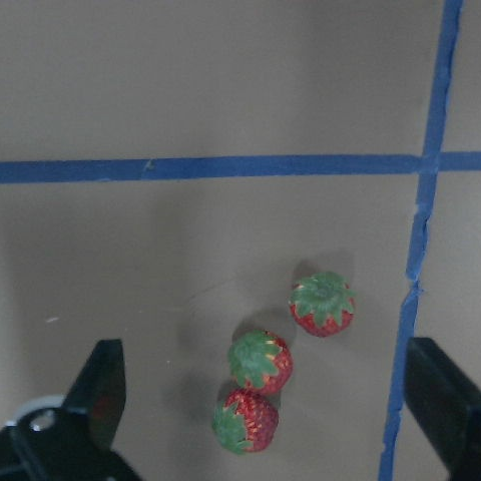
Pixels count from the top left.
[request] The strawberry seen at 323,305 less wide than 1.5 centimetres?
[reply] no
